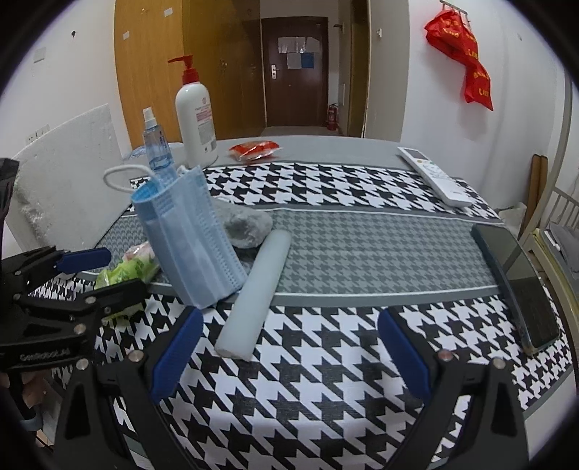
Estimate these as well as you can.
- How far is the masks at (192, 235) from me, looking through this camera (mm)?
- 119 mm
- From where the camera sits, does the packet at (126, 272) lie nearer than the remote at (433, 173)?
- Yes
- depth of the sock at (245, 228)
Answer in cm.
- 16.6 cm
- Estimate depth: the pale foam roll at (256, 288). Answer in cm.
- 14.5 cm
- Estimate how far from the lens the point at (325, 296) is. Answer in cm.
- 15.4 cm
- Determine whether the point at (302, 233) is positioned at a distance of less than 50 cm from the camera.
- Yes
